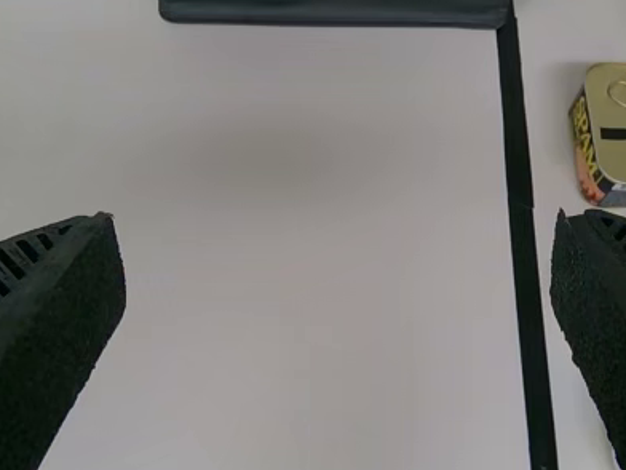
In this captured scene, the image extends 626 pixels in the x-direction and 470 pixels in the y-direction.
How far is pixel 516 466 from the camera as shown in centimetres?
39.7

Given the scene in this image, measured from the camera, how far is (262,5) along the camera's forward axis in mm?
520

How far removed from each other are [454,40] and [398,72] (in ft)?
0.192

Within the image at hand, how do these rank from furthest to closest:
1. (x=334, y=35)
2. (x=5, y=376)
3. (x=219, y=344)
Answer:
(x=334, y=35) > (x=219, y=344) > (x=5, y=376)

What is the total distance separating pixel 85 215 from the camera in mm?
487

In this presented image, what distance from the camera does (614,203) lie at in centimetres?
43.9

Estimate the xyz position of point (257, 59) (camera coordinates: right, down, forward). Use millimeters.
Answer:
(-45, -146, 521)

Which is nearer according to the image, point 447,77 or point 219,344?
point 219,344

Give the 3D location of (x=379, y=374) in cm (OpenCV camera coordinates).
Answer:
(4.5, 9.3, 42.5)

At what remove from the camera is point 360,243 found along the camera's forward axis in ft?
1.503

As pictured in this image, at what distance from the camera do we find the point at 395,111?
1.623ft

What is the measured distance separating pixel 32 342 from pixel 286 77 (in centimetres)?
44.9

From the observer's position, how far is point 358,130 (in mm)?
491

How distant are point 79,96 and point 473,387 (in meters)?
0.380

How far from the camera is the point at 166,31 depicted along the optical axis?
539 mm

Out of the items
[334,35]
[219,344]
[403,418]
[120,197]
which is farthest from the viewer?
[334,35]

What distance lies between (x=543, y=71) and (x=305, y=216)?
23.3cm

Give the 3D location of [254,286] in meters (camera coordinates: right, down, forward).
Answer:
(-0.040, 0.036, 0.454)

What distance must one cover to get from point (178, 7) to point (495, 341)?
14.57 inches

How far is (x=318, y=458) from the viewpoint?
411 mm

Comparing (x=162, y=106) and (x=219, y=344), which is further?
(x=162, y=106)

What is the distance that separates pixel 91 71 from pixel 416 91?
0.268 meters

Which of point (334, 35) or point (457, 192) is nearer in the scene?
point (457, 192)
